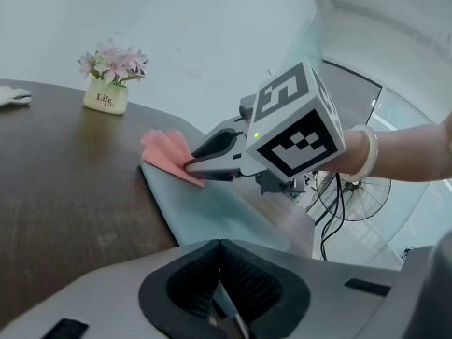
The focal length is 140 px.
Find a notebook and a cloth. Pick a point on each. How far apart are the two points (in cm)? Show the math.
Notebook: at (208, 210), depth ≈ 17.6 cm
Cloth: at (164, 150), depth ≈ 19.6 cm
Gap across the image ≈ 10.3 cm
Depth gap = 19.6 − 17.6 = 2.0 cm
Total distance = √(gap across the image² + depth gap²) = √(10.3² + 2.0²) = 10.5 cm
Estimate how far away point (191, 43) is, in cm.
57.0
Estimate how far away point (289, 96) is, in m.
0.089
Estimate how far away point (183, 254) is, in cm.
8.2
